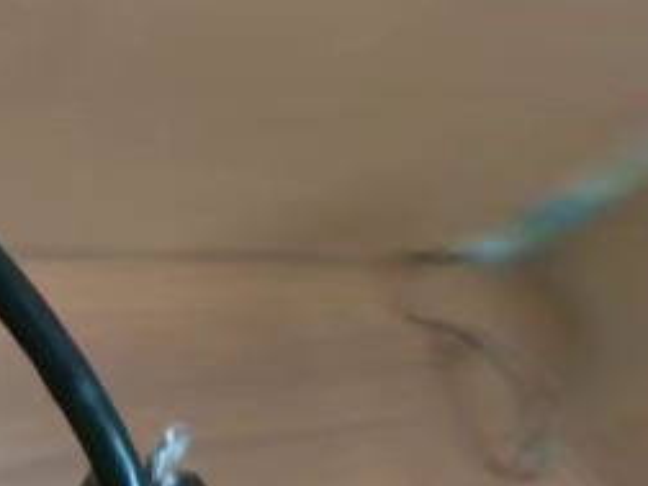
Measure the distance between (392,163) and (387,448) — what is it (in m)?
0.264

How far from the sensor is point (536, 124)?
2.591 feet

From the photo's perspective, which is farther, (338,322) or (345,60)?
(338,322)

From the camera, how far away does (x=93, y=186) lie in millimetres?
577

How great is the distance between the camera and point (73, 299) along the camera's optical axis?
0.630 m

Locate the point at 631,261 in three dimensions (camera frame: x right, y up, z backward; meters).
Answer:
(0.326, -0.018, -0.994)

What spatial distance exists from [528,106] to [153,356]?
0.378 meters

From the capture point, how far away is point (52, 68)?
44.7 centimetres

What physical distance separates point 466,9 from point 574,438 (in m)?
0.622

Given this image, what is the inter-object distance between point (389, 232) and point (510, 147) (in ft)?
0.499

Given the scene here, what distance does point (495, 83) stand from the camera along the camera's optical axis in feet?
2.243

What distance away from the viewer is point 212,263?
30.00 inches

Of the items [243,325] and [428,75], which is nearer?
[428,75]

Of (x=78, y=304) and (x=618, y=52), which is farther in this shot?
(x=618, y=52)

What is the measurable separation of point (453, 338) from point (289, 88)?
0.486m

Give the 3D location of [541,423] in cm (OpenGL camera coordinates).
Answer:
(23.7, -20.2, -101.4)

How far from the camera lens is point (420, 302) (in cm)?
96.9

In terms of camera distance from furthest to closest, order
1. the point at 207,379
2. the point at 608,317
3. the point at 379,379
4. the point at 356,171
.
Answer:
the point at 608,317 > the point at 379,379 > the point at 356,171 > the point at 207,379

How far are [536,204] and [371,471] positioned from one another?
15.24 inches

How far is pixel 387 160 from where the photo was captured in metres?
0.737

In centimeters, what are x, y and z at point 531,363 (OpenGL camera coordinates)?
(23.7, -14.2, -106.2)

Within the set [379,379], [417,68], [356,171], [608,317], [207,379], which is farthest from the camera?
[608,317]

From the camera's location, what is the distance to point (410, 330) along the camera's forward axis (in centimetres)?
92.6
